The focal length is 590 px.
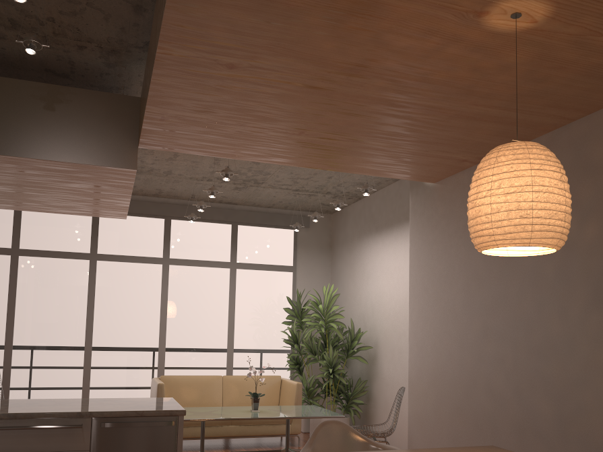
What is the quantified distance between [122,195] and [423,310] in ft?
9.64

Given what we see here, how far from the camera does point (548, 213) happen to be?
7.51 feet

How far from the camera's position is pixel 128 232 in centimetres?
880

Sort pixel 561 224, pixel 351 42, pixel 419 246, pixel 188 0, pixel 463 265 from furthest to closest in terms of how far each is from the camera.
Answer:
1. pixel 419 246
2. pixel 463 265
3. pixel 351 42
4. pixel 188 0
5. pixel 561 224

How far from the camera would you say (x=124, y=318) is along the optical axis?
28.1ft

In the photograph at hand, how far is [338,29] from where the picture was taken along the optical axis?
2815mm

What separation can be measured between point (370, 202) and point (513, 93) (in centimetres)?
503

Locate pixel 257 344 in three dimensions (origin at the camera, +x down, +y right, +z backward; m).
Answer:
(1.84, -0.69, -9.12)

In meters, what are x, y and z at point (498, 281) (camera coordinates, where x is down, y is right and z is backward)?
(0.42, 1.47, -4.39)

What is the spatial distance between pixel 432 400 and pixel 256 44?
3.48 m

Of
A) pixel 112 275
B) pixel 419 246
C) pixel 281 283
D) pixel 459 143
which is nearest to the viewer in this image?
pixel 459 143

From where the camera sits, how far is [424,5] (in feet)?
8.54

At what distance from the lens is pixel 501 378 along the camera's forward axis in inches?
167

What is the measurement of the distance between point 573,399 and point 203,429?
3812 mm

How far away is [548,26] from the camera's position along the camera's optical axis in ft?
8.97

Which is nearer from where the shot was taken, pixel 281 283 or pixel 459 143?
pixel 459 143

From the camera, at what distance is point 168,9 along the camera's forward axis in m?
2.69

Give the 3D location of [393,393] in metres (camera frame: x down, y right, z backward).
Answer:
(2.09, 1.15, -7.29)

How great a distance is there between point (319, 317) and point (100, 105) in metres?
4.25

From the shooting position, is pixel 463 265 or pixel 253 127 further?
pixel 463 265

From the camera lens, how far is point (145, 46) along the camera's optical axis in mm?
4345

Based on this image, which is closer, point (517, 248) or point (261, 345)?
point (517, 248)

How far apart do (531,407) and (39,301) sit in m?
6.79
